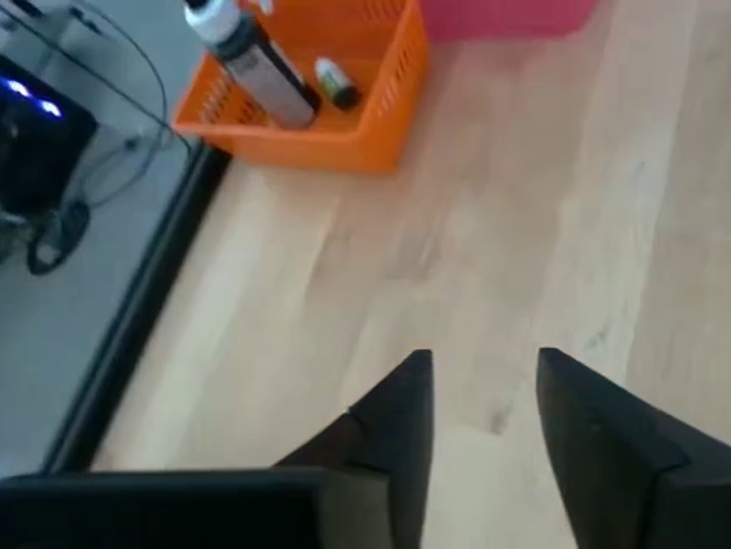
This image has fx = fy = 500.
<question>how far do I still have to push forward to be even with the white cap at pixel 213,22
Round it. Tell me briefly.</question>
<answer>21 centimetres along the approach axis.</answer>
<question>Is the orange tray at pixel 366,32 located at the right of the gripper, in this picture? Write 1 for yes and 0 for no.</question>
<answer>0</answer>
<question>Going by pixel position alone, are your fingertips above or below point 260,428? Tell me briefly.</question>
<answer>The fingertips appear above point 260,428 in the shot.</answer>
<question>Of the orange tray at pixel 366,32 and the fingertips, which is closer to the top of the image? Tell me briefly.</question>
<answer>The orange tray at pixel 366,32 is closer to the top edge than the fingertips.</answer>
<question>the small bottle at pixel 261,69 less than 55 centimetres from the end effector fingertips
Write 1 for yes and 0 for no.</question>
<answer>1</answer>
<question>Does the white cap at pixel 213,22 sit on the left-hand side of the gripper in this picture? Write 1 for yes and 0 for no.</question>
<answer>1</answer>
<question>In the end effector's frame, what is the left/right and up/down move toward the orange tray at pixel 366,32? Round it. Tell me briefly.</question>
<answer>Move 6 centimetres left and 10 centimetres up.</answer>
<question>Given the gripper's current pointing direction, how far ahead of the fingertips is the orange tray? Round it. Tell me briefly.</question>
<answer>27 centimetres.</answer>
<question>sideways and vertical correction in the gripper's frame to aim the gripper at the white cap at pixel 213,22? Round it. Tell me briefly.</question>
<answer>You'd move 13 centimetres left and 10 centimetres up.</answer>
